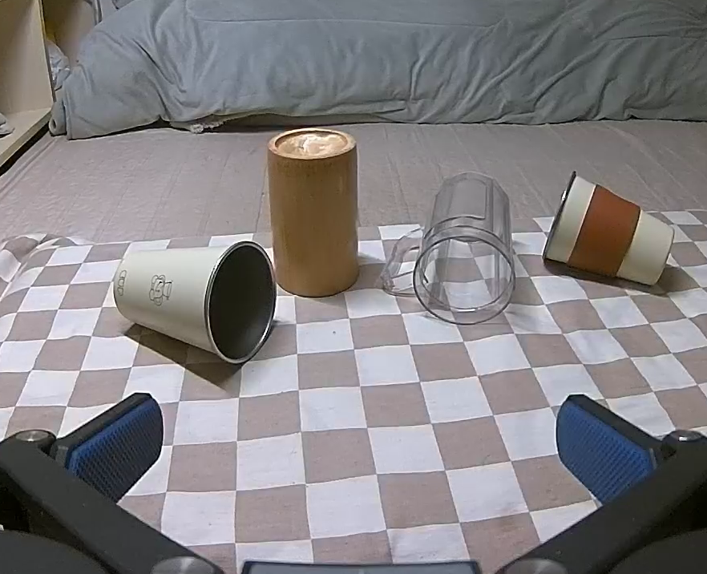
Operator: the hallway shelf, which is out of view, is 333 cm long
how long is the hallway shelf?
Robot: 333 cm
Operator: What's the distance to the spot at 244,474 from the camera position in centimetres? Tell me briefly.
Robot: About 33.3 cm.
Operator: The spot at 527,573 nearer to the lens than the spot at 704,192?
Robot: yep
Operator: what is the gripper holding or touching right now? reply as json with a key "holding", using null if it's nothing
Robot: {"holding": null}
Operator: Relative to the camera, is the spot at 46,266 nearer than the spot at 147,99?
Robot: yep
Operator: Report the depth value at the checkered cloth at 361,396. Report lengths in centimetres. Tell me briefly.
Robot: I'd estimate 38.8 cm.
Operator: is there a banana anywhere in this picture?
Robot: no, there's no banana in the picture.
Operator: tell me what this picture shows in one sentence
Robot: an open gripper with blue pads faces a brown and white checkered cloth with two cream cups and a clear mug lying on their sides and a wooden cylinder standing upright, with grey bedding behind.
